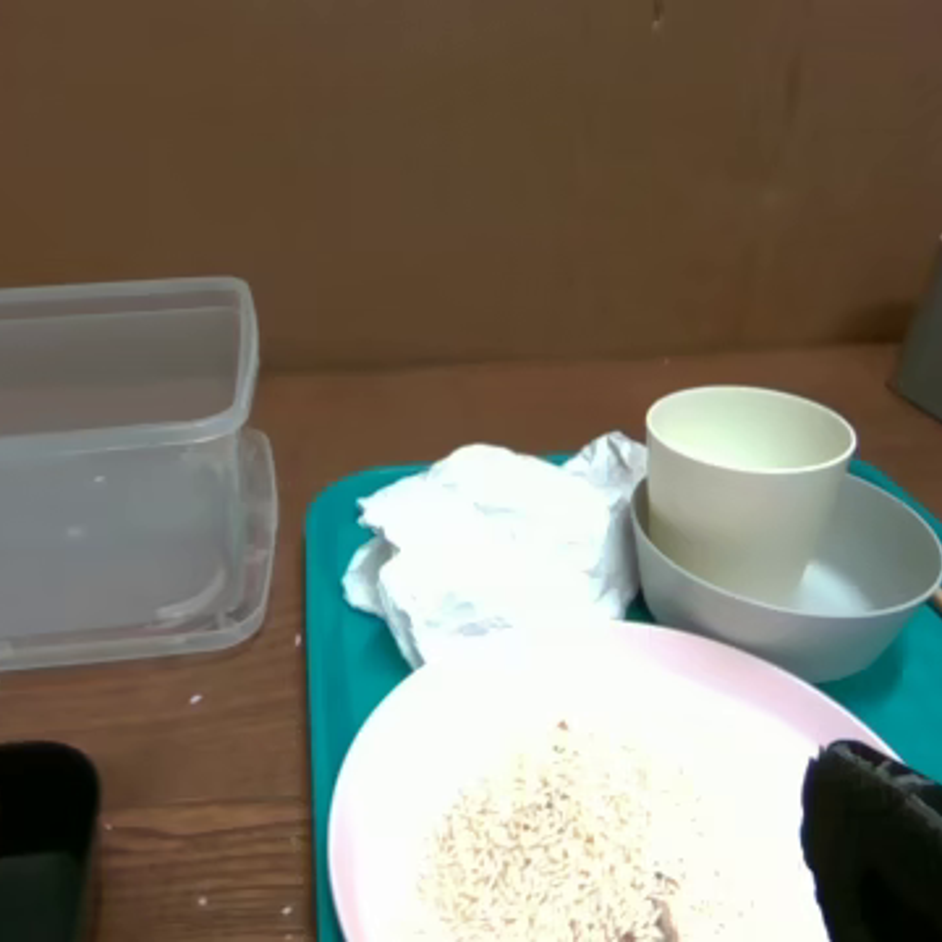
Which border of the frame, left or right, lies nearest the cup?
=> right
Which of right or left would make the claim 'the cup isn't on the gripper's ___' the truth, judging by the camera view?
=> left
